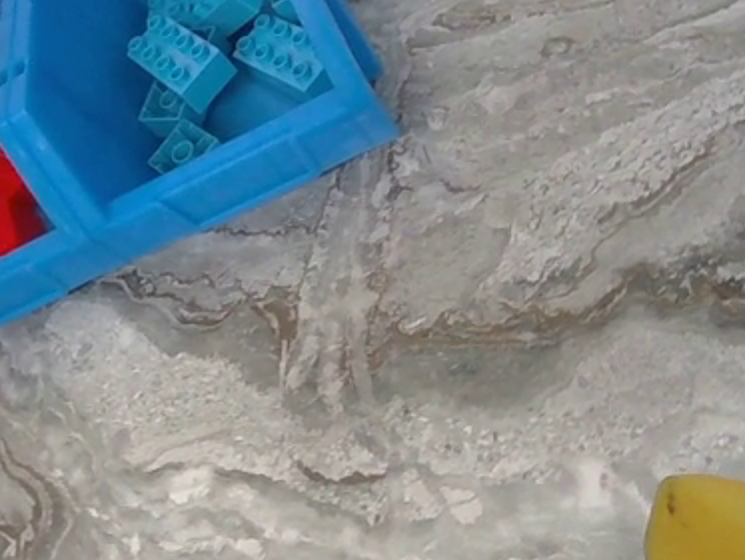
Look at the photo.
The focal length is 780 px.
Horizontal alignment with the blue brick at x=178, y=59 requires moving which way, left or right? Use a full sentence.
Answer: Aligning the TCP with the blue brick at x=178, y=59 requires a shift to the left.
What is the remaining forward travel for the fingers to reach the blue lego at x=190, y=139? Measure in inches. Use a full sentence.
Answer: The fingertips would draw level with the blue lego at x=190, y=139 after a forward move of 13.2 inches.
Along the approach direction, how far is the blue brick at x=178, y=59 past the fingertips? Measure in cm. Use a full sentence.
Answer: Projected onto the approach axis, the distance from the fingertips to the blue brick at x=178, y=59 comes to 35.0 centimeters.
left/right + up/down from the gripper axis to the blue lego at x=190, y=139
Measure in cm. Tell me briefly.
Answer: Move 3.7 centimeters left and 6.7 centimeters down.
